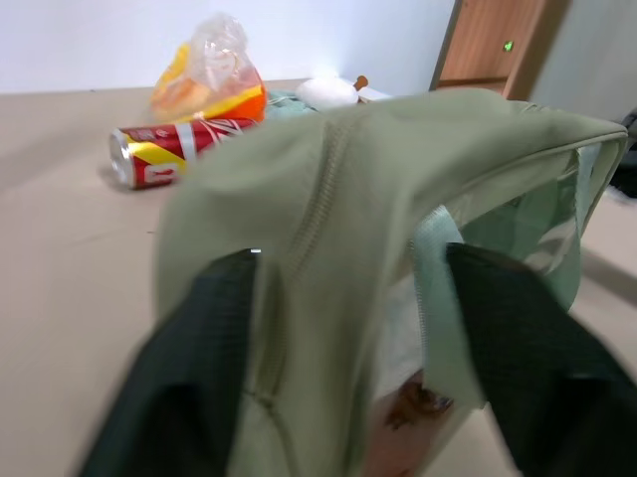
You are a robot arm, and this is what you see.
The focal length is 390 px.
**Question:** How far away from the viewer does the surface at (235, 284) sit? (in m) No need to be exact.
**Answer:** About 0.08 meters.

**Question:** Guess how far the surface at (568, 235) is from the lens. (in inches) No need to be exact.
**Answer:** 6 inches.

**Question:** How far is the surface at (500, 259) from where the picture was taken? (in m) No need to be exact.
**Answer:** 0.09 meters, roughly.

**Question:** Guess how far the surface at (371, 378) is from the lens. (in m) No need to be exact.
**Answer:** The surface at (371, 378) sits about 0.09 meters away.

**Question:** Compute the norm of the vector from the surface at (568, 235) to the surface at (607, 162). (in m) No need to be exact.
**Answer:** Estimated: 0.04 meters.

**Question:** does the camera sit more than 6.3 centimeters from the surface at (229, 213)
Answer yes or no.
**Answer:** yes

